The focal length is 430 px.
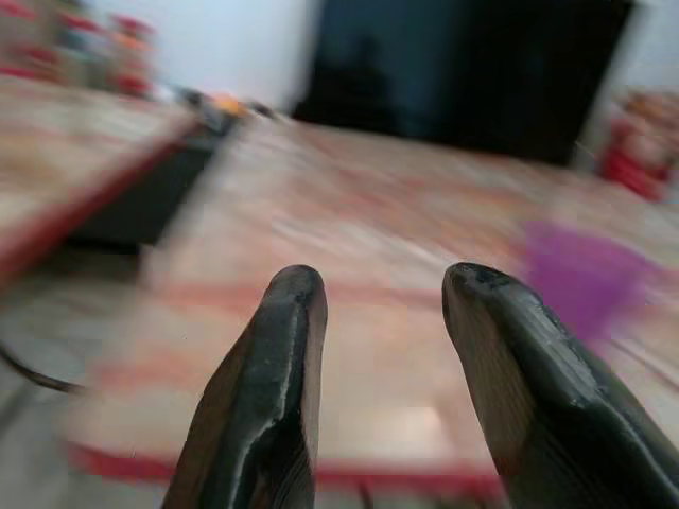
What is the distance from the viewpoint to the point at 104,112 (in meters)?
0.625

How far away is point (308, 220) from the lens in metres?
0.396

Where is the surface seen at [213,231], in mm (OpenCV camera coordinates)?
(-101, -15, 342)

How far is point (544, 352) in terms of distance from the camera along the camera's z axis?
61 millimetres

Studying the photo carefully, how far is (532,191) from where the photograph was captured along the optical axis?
2.299 feet

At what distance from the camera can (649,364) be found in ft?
0.891

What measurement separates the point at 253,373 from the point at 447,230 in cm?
39.7

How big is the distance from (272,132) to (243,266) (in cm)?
48.4

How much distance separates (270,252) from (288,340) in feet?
0.858

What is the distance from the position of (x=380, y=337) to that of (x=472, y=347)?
0.521 ft

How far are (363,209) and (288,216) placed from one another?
0.091 m

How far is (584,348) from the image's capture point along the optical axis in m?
0.063

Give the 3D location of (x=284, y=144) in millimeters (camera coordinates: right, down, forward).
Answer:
(-87, -167, 681)

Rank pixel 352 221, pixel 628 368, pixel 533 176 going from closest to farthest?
pixel 628 368 < pixel 352 221 < pixel 533 176

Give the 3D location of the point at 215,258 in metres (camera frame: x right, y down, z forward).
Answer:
(-0.087, 0.006, 0.302)

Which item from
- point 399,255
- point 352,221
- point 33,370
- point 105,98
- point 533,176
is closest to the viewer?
point 399,255

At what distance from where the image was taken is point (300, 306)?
0.075 meters

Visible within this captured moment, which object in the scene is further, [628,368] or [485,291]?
[628,368]

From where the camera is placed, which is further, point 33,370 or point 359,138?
point 33,370

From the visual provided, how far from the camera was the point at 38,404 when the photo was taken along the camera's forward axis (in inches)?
34.22

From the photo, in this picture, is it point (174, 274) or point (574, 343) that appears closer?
point (574, 343)

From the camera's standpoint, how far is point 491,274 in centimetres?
8.5

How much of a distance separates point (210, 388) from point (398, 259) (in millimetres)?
294
